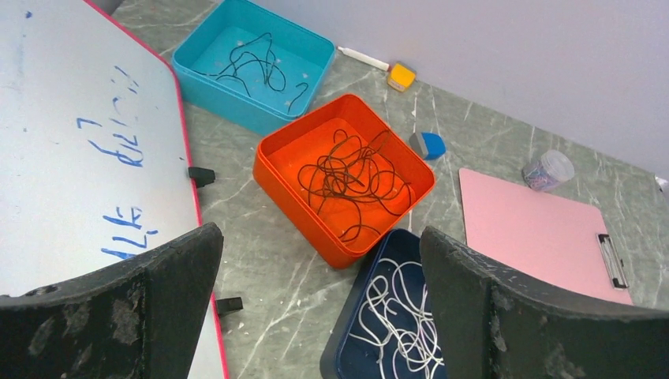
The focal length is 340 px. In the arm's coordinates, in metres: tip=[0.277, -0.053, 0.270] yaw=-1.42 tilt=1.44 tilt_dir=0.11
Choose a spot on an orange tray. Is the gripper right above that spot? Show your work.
Orange tray: at (291, 149)
Where the gripper would land: (247, 327)
Error right in the image ≈ 0.026 m
Error up in the image ≈ 0.238 m
Image right, in the arm's axes = (cos(yaw), sin(yaw)) = (cos(-1.42), sin(-1.42)) = (0.150, -0.989)
Image up, in the arm's axes = (-sin(yaw), cos(yaw)) = (0.989, 0.150)
Move = error right × image right + error up × image up = 0.026 × (0.150, -0.989) + 0.238 × (0.989, 0.150) = (0.239, 0.010) m
New position = tip + move = (0.277, -0.053) + (0.239, 0.010) = (0.516, -0.043) m
Distance to move = √(0.239² + 0.010²) = 0.239 m
Lined up (within 0.02 m)? 0.239 ≥ 0.02, so no
